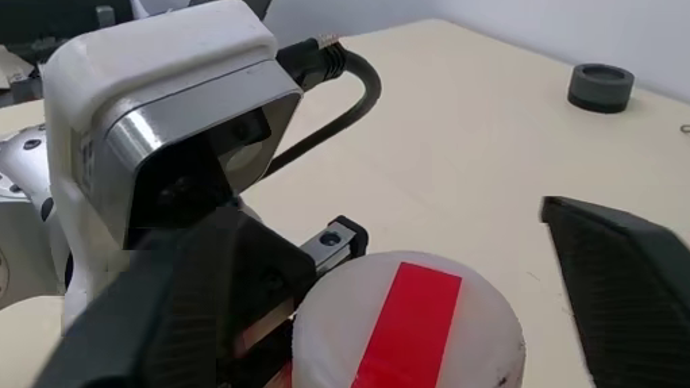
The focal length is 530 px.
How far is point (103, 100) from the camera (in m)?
0.101
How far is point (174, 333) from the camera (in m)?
0.069
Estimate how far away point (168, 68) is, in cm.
10.6
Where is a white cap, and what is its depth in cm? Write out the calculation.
Position in the image: (370, 325)
Opposite edges: (293, 367), (521, 371)
Span in the image = √((521 - 293)² + (371 - 367)²) = 228 px
Physical span ≈ 3.9 cm
Distance from the camera = focal length · physical span / span in the image = 530 · 3.9 / 228 = 9.1 cm
